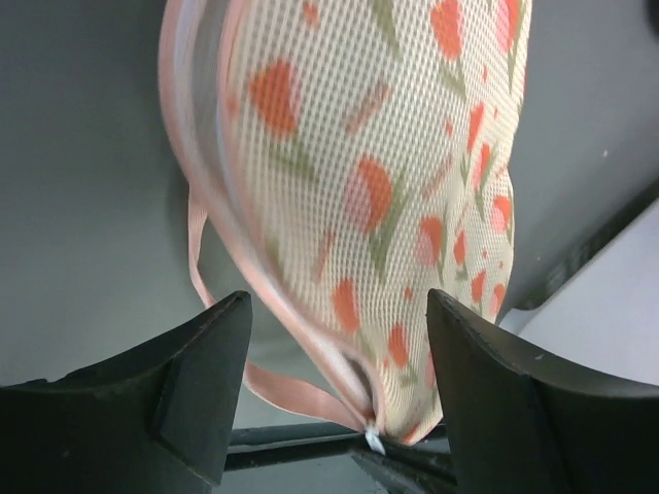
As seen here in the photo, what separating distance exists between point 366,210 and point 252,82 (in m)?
0.062

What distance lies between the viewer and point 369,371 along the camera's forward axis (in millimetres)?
183

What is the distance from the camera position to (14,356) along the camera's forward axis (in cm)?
17.2

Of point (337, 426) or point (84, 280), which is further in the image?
point (337, 426)

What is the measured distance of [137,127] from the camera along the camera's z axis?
0.154 metres

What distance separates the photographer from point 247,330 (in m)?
0.143

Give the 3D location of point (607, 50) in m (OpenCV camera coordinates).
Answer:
(0.190, -0.137, 0.277)

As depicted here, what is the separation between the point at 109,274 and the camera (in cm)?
17.6

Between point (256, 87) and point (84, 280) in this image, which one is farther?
point (84, 280)

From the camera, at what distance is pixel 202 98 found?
12.0 centimetres

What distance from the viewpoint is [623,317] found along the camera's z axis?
36.9 cm

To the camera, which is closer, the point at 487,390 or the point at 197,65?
the point at 487,390

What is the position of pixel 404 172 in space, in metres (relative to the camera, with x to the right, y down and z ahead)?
(0.028, -0.030, 0.160)

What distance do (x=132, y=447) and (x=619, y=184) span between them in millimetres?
462

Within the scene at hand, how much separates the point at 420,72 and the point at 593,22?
191mm

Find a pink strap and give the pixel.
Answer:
[287, 386]

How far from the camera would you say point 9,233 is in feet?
0.488

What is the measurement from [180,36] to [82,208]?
0.083 meters
